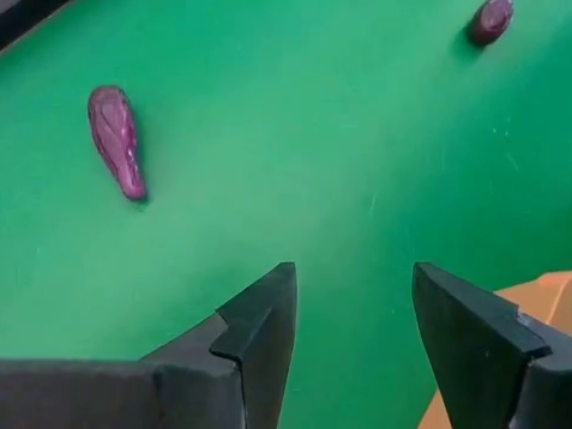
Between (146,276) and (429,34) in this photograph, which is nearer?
(146,276)

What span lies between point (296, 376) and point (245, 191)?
0.107 m

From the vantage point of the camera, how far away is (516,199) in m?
0.256

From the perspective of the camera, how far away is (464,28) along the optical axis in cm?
27.8

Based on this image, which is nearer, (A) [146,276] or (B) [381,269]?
(A) [146,276]

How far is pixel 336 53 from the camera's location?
10.04 inches

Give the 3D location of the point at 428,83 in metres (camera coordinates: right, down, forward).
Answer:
(0.100, -0.092, 0.263)

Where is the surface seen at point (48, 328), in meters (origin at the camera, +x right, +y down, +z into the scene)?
(-0.113, 0.055, 0.196)

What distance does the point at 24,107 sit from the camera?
0.707 feet

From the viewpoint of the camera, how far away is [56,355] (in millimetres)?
194

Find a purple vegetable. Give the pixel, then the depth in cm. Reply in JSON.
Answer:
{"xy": [118, 142], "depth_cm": 20.3}

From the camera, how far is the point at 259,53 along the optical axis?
0.805ft

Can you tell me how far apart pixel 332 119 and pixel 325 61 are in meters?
0.040

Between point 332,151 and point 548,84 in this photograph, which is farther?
point 548,84

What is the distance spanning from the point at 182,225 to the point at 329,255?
0.083 m

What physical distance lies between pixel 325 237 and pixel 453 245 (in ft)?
0.281

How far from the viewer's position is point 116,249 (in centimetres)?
20.9

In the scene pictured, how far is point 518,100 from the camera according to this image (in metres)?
0.274
